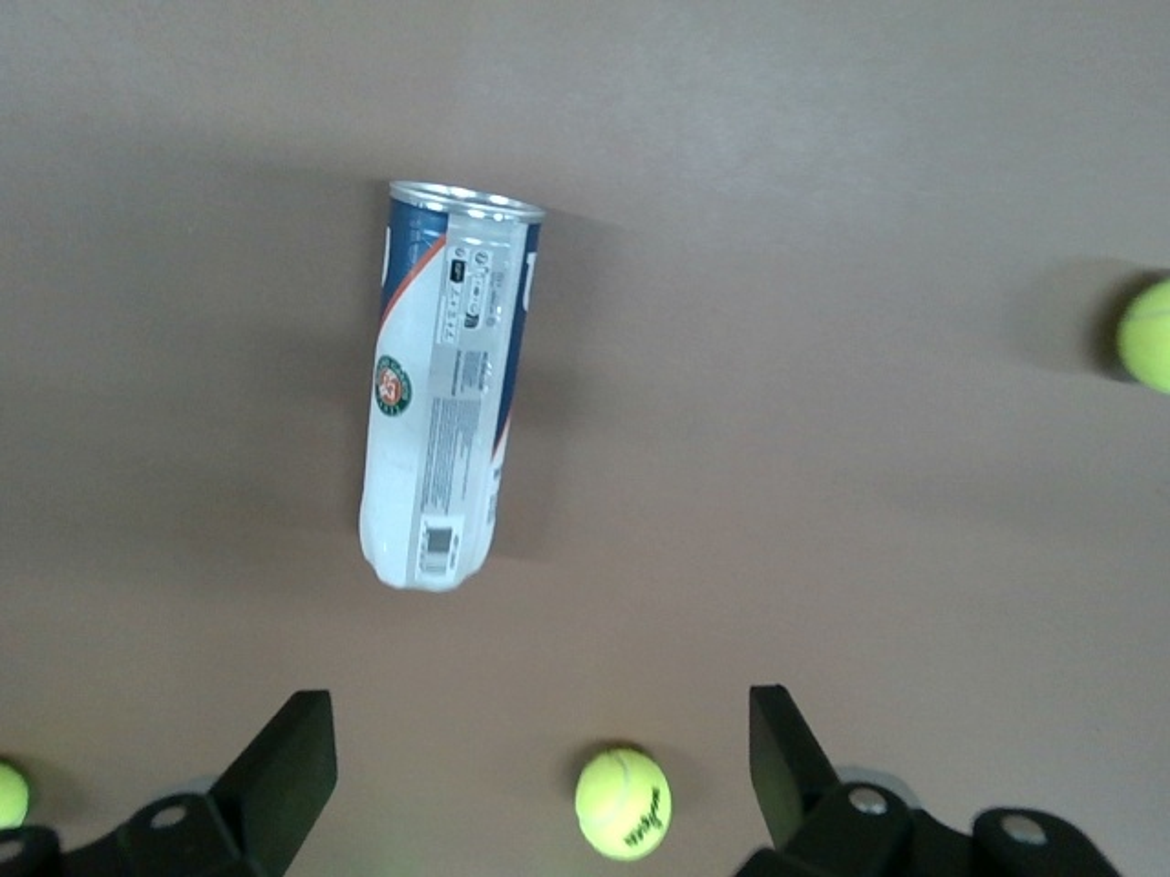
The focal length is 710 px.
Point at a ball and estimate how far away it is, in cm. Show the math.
Position in the image: (624, 793)
Edges: (576, 803), (670, 803)
Span in the image = 670 - 576 = 94 px
Actual span ≈ 6.5 cm
Depth = focal length · actual span / span in the image = 710 · 6.5 / 94 = 49.1 cm
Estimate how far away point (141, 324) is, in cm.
39.6
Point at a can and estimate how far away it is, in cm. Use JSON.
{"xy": [461, 245], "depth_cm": 31.8}
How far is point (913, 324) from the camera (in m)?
0.41
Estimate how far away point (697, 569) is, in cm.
46.5
